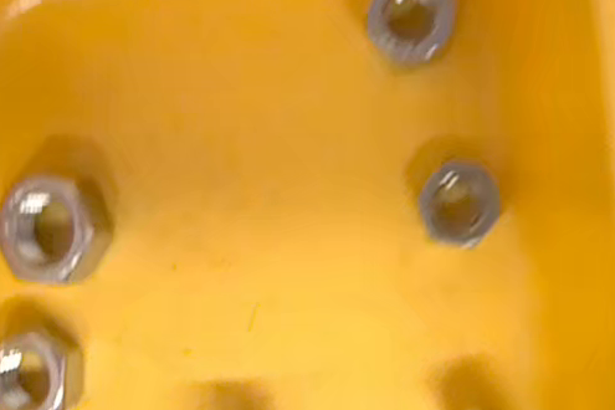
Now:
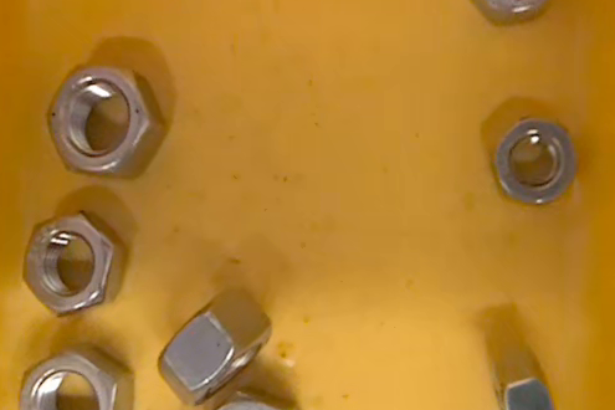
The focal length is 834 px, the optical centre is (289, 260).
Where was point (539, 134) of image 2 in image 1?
[458, 177]
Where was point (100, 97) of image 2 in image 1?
[36, 210]
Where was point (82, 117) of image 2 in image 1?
[28, 230]
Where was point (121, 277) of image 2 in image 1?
[80, 382]
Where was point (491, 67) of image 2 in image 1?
[404, 114]
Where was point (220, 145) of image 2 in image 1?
[153, 240]
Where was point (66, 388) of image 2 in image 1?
out of view
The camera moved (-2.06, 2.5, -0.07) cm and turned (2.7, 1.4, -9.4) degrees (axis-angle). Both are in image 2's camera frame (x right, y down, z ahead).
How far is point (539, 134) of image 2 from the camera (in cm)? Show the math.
In image 1: (458, 177)
Lens distortion: small, but non-square pixels can throw off triangulation
Depth ≈ 18.3 cm
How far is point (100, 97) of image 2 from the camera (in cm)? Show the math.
In image 1: (36, 210)
Lens distortion: small, but non-square pixels can throw off triangulation
Depth ≈ 19.9 cm
